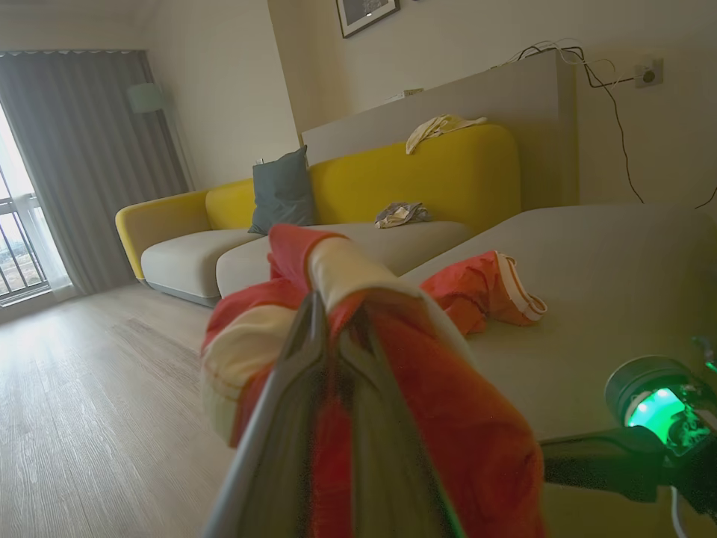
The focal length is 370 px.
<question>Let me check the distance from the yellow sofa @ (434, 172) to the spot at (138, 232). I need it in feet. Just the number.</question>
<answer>6.9</answer>
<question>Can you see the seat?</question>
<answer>Yes.</answer>
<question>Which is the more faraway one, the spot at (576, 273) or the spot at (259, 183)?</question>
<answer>spot at (259, 183)</answer>
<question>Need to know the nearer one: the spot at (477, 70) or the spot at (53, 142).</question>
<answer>spot at (477, 70)</answer>
